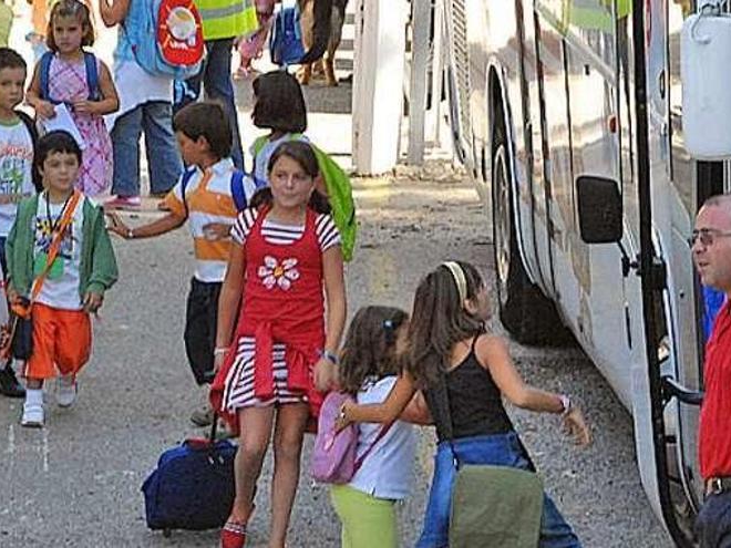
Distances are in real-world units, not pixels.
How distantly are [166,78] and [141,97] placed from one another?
0.71ft

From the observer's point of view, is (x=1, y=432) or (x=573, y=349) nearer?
(x=1, y=432)

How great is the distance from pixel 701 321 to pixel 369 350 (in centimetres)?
125

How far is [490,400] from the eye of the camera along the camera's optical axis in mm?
11424

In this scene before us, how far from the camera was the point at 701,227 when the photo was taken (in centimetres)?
992

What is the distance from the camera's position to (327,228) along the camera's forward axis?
1362cm

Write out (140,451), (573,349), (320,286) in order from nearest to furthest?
(320,286), (140,451), (573,349)

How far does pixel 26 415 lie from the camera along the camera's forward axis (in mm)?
16944

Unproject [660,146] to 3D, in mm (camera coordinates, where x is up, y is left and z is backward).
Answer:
(350, -812, -11772)

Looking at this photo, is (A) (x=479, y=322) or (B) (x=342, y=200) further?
(B) (x=342, y=200)

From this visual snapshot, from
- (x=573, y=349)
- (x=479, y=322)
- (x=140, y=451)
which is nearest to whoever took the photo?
(x=479, y=322)

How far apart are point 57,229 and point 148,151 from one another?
9752 millimetres

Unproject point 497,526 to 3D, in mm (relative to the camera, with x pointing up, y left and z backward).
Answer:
(-656, -344, -11112)

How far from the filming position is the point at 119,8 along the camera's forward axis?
2512 centimetres

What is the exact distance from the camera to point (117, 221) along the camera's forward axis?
16306 millimetres

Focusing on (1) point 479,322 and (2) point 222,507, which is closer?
(1) point 479,322

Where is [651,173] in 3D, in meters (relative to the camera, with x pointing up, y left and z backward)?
(0.29, -0.81, -12.14)

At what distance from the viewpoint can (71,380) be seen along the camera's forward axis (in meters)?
17.2

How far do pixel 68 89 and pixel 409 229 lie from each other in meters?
3.71

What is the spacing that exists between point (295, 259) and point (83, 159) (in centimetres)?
1014

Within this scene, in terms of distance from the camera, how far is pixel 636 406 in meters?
12.3

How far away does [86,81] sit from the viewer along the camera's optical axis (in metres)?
22.8

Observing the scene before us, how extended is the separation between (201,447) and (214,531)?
17.2 inches
